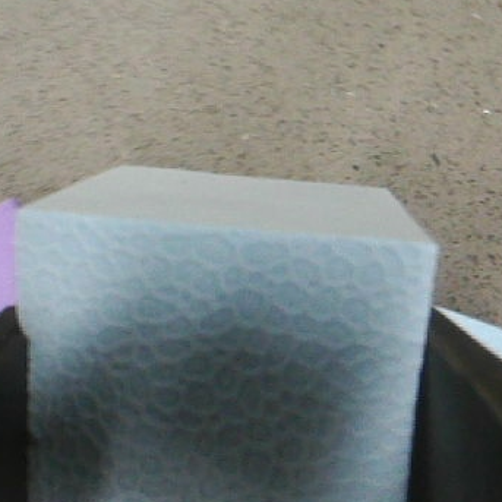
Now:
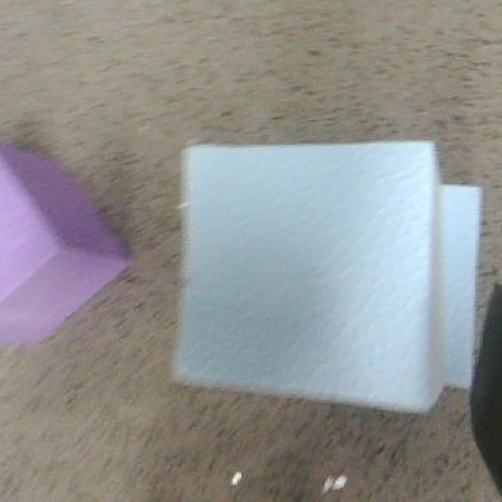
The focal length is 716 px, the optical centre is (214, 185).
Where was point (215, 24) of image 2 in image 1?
[259, 122]
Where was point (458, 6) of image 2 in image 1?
out of view
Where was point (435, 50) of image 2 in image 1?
[477, 185]
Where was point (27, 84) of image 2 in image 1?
[57, 149]
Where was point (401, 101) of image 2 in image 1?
[438, 230]
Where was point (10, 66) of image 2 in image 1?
[43, 128]
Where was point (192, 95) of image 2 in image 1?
hidden
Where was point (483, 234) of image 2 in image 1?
out of view
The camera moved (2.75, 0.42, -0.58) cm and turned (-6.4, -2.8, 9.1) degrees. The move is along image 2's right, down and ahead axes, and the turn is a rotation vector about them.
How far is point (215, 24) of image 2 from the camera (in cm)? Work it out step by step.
Same point in image 1: (259, 122)
Lens distortion: small
Corrected for the turn = (259, 122) rotated by (6.4, 2.8, -9.1) degrees = (278, 31)
Shift in x = 278 - 215 = 63 px
Pixels from centre = 278 - 214 = 64 px
Depth = (focal length * move right - pixels from centre * move ahead) / shift = (716 * 2.75 - 64 * (-0.58)) / 63 = (1969 - (-37.12)) / 63 = 2006.12 / 63 = 31.8 cm
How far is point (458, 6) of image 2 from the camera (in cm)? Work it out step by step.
Same point in image 1: out of view, so can't triangulate
Depth by eye ~ 28.8 cm
